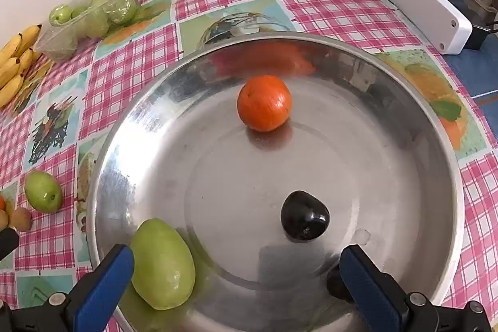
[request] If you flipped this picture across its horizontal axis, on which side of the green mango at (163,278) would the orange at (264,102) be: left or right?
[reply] right
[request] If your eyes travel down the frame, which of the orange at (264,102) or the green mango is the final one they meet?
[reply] the green mango
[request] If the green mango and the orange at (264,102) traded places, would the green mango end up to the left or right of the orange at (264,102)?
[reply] right
